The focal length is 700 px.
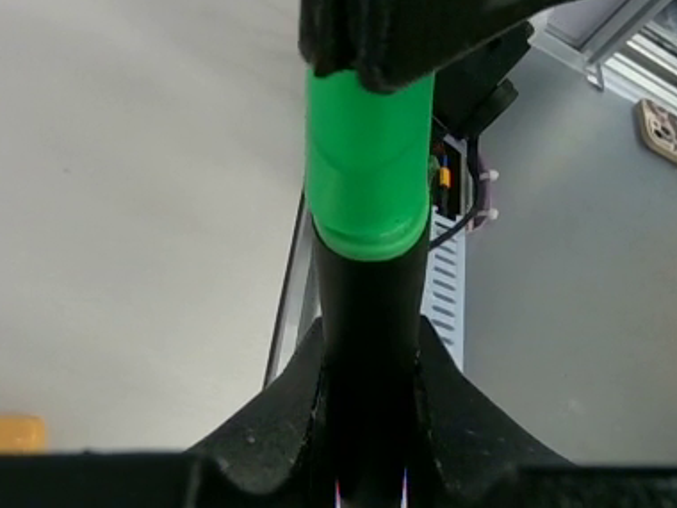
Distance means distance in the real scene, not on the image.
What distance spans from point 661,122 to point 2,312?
2.277 feet

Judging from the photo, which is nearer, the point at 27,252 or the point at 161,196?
the point at 27,252

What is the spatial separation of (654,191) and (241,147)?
1.491 ft

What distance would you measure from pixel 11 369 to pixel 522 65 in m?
0.555

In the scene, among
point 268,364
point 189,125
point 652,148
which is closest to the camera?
point 268,364

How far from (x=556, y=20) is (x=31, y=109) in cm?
57.8

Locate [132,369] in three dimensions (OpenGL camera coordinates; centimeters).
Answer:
(-10.4, -5.9, -36.1)

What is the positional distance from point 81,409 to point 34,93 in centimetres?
19.2

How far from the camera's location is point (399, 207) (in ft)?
0.280

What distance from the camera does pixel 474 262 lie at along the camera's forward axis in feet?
1.707

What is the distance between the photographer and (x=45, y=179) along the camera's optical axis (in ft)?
1.282

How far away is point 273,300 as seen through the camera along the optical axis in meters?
0.421

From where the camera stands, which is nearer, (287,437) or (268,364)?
(287,437)

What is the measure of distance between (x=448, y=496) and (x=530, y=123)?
0.632m

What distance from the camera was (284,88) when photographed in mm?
518

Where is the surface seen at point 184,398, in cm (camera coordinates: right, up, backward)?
(-7.9, -7.4, -36.6)

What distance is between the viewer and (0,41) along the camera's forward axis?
422mm

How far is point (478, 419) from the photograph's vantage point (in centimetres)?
9.4

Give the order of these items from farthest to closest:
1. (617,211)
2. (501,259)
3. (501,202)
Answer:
(617,211) > (501,202) > (501,259)

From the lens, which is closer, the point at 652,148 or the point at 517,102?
the point at 517,102

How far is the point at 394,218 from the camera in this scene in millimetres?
86

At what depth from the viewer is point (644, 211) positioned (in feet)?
2.201

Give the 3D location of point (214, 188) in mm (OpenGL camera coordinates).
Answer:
(-77, 41, -442)
